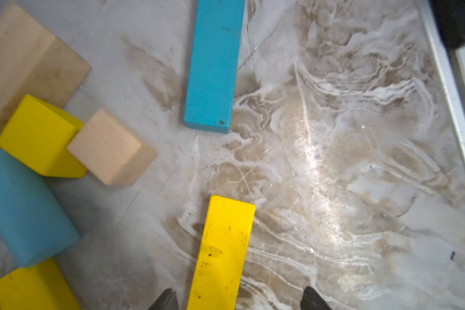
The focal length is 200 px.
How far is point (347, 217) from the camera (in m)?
0.143
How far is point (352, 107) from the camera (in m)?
0.144
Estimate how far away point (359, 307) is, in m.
0.144
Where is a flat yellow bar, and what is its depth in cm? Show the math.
Pixel: (224, 261)
Edges: (195, 269), (241, 278)
Apparent span = √((241 − 195)² + (278 − 269)²) = 47 px
True span ≈ 2.9 cm
Depth = focal length × true span / apparent span = 200 × 2.9 / 47 = 12.3 cm
